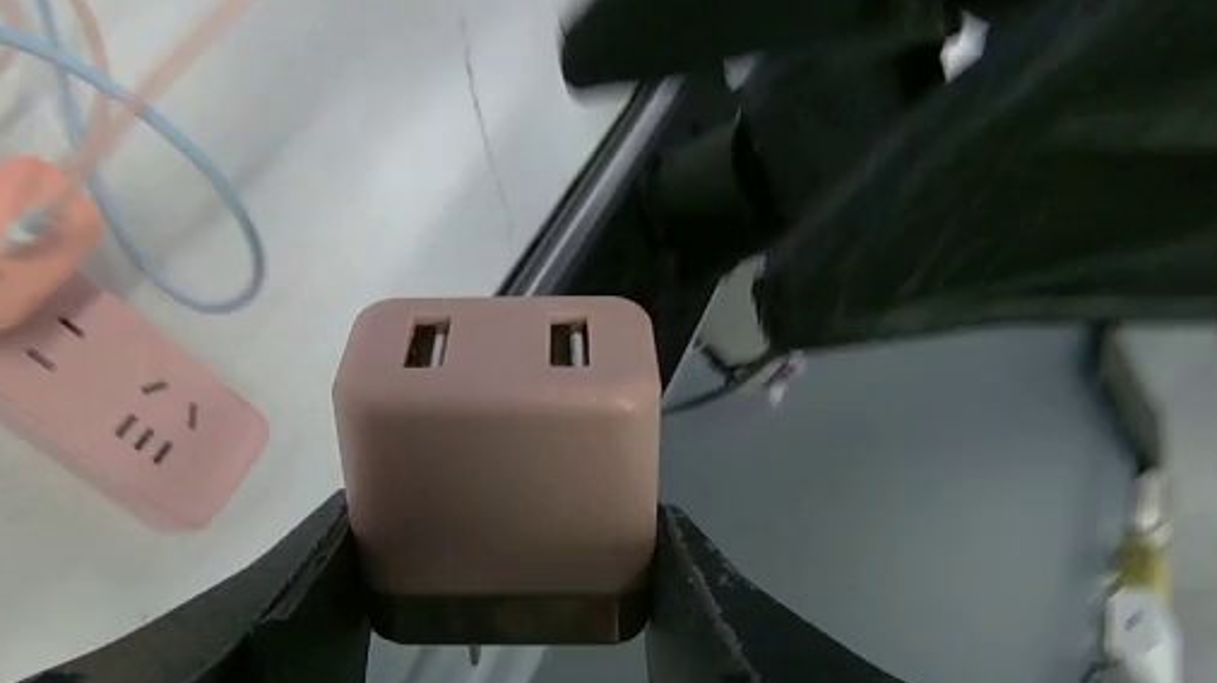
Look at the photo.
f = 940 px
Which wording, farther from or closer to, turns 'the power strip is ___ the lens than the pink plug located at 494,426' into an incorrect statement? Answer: closer to
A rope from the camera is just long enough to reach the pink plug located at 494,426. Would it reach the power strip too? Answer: no
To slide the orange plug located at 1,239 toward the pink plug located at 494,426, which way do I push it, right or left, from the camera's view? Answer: right
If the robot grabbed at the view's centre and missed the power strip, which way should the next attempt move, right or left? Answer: left
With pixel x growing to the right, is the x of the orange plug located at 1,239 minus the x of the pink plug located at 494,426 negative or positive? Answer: negative
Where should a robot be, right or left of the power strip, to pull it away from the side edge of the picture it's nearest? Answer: right
